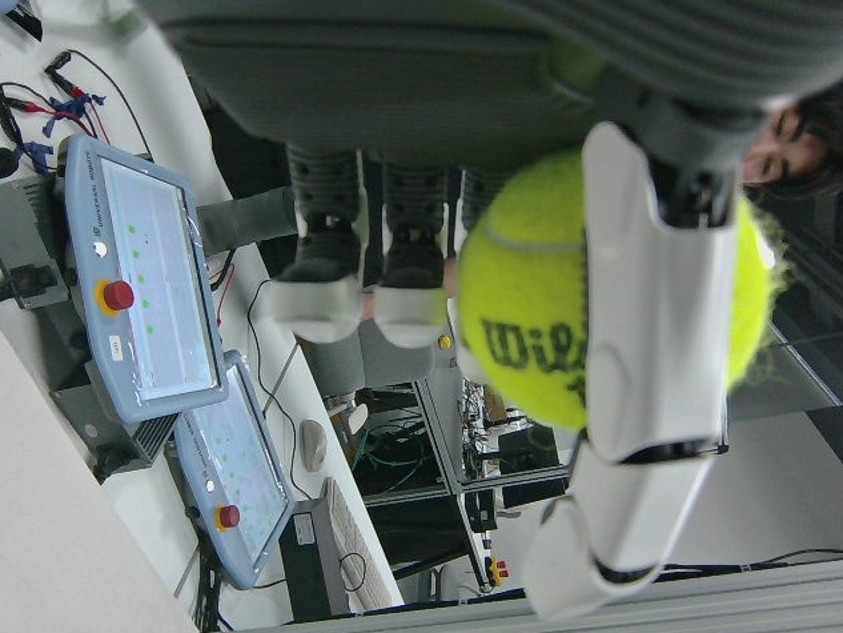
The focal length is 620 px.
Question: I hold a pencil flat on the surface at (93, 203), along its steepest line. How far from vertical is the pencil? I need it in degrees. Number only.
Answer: 87

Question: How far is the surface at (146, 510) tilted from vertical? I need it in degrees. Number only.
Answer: 90

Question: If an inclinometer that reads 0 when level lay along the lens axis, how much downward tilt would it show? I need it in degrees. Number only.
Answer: 10

